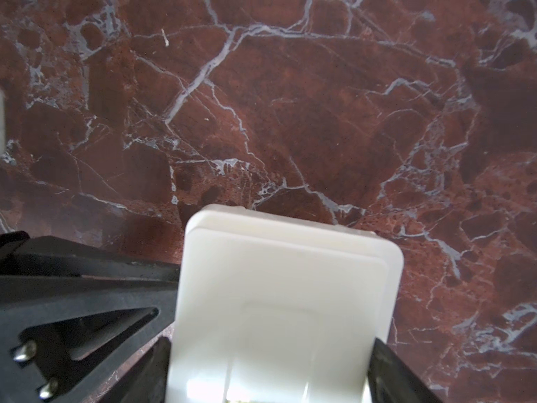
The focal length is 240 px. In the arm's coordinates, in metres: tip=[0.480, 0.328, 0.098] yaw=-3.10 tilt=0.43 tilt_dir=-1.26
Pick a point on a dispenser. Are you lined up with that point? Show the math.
Dispenser: at (283, 291)
Going straight down, the gripper lands at: (269, 346)
Error right in the picture ≈ 0.006 m
Error up in the picture ≈ 0.025 m
Picture right, in the arm's axes = (cos(yaw), sin(yaw)) = (cos(-3.10), sin(-3.10)) = (-0.999, -0.042)
Picture up, in the arm's axes = (-sin(yaw), cos(yaw)) = (0.042, -0.999)
Move = error right × picture right + error up × picture up = 0.006 × (-0.999, -0.042) + 0.025 × (0.042, -0.999) = (-0.005, -0.025) m
Target = tip + move = (0.480, 0.328) + (-0.005, -0.025) = (0.475, 0.303) m
Distance to move = √((-0.005)² + (-0.025)²) = 0.025 m
Lined up (within 0.02 m)? 0.025 ≥ 0.02, so no
